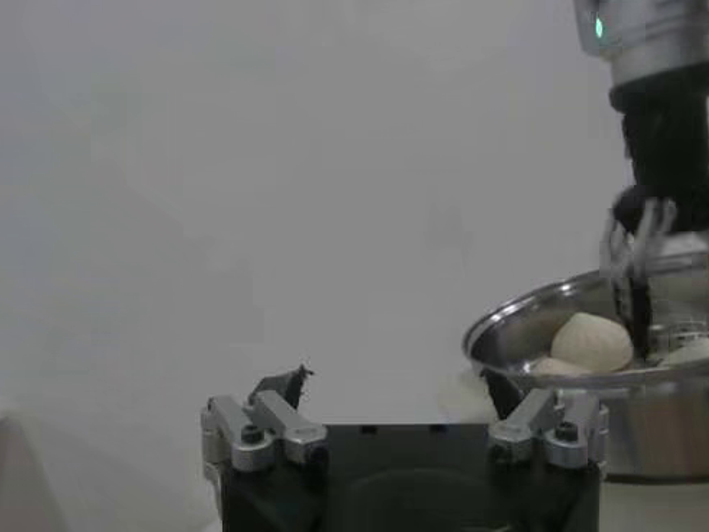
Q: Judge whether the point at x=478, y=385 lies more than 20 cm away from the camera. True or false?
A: true
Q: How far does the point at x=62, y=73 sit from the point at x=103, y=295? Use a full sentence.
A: Measured in 3D, the distance from the point at x=103, y=295 to the point at x=62, y=73 is 30.5 cm.
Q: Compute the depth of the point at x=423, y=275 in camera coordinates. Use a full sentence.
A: The distance from the camera to the point at x=423, y=275 is 68.6 cm.
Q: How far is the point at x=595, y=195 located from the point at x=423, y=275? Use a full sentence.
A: From the point at x=595, y=195 to the point at x=423, y=275 it is 27.4 cm.
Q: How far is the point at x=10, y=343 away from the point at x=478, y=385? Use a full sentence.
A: Taking depth into account, the point at x=10, y=343 and the point at x=478, y=385 are 66.6 cm apart.
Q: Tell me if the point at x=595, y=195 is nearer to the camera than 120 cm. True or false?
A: true
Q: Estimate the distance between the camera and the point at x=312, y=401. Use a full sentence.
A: Along the camera's viewing axis, the point at x=312, y=401 is 71.0 cm out.
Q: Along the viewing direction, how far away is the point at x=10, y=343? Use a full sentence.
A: Seen from the camera, the point at x=10, y=343 lies at a depth of 68.9 cm.
